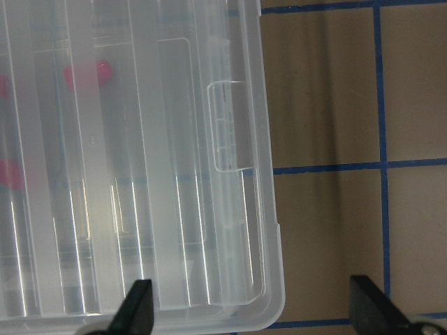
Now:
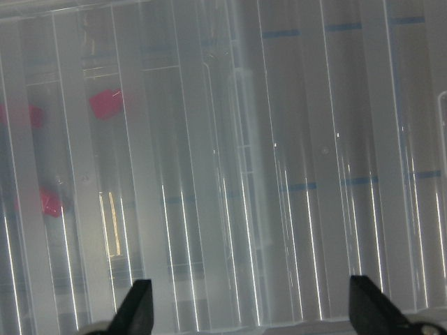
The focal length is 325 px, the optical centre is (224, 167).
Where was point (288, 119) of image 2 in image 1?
[274, 100]
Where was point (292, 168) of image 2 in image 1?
[277, 151]
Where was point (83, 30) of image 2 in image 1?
out of view
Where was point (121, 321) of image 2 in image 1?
on the gripper
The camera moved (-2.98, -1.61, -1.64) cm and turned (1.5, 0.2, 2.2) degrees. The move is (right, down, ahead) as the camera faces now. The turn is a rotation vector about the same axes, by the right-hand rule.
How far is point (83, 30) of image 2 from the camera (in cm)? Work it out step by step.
Same point in image 1: out of view, so can't triangulate
Depth by eye ≈ 50.3 cm
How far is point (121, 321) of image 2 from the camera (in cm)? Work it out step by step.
Same point in image 1: it moves with the camera, so can't triangulate
Depth by eye ≈ 11.2 cm
